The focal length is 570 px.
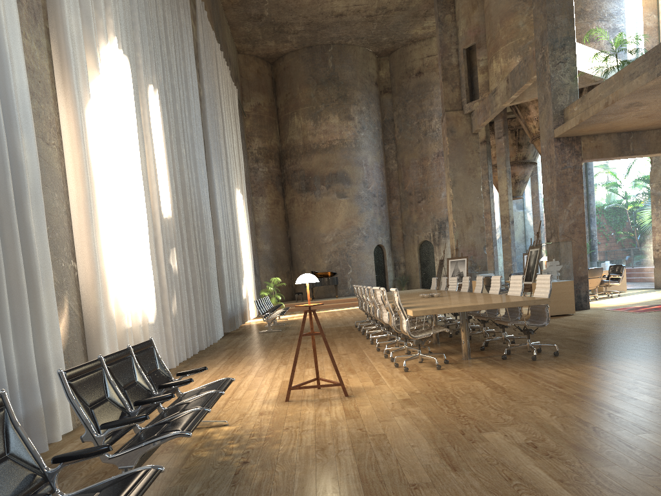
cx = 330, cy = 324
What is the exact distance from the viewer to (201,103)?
14.4 meters

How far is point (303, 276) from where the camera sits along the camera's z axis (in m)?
5.81

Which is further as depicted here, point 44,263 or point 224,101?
point 224,101

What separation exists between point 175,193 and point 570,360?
6.80 metres

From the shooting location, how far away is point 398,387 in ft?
19.7

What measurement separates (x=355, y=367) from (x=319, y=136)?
790 inches

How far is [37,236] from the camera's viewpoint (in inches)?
185

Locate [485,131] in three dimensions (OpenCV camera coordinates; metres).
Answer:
(5.54, -6.90, 20.25)

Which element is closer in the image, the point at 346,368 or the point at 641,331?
the point at 346,368

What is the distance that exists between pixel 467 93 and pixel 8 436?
63.6ft

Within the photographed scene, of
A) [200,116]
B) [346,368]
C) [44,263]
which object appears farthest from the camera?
[200,116]

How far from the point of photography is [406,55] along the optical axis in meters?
26.1

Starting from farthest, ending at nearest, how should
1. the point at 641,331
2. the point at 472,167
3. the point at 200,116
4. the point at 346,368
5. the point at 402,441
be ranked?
the point at 472,167 > the point at 200,116 > the point at 641,331 > the point at 346,368 > the point at 402,441

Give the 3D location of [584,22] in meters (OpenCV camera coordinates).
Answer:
(6.72, -8.00, 15.00)

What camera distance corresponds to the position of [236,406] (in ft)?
19.0

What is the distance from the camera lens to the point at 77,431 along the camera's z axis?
210 inches

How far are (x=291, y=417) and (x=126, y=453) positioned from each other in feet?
6.77

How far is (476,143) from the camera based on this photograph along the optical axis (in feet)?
63.4

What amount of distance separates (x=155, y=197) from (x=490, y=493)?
6.93 meters

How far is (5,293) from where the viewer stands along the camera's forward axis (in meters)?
4.06

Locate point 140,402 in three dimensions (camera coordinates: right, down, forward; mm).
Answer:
(-1265, 518, 3776)

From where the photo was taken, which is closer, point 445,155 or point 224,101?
point 224,101

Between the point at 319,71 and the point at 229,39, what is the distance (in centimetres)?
457
